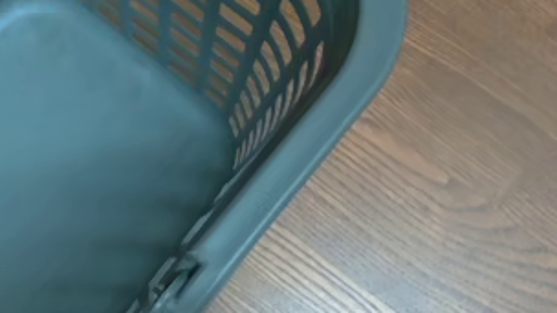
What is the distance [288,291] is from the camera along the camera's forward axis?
473mm

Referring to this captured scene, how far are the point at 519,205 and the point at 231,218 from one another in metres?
0.394

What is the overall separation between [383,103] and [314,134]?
33.1 cm

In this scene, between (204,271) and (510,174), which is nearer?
(204,271)

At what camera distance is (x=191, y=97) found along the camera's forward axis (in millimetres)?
463

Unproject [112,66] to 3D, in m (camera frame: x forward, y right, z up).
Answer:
(0.466, -0.131, 0.070)

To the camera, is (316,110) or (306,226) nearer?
(316,110)

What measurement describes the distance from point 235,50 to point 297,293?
0.210m

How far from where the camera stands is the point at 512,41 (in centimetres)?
55.6

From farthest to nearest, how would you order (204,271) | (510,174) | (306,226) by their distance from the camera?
(510,174)
(306,226)
(204,271)

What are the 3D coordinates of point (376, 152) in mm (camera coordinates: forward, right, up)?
(511, 83, 3)

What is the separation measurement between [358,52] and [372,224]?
0.983 ft

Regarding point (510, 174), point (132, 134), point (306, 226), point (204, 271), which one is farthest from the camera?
point (510, 174)

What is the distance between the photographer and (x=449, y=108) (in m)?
0.531

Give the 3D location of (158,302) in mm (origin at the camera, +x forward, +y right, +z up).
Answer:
(186, -38, -46)

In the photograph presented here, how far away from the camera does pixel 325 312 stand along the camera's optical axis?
1.550 ft

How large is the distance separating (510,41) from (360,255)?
0.810ft

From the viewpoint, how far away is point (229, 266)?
0.190m

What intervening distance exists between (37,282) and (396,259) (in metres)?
0.280

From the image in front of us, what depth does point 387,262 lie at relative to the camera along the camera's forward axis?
1.604 feet

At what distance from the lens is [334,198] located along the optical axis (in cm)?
49.7

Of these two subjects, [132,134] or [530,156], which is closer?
[132,134]

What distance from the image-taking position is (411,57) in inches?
21.17
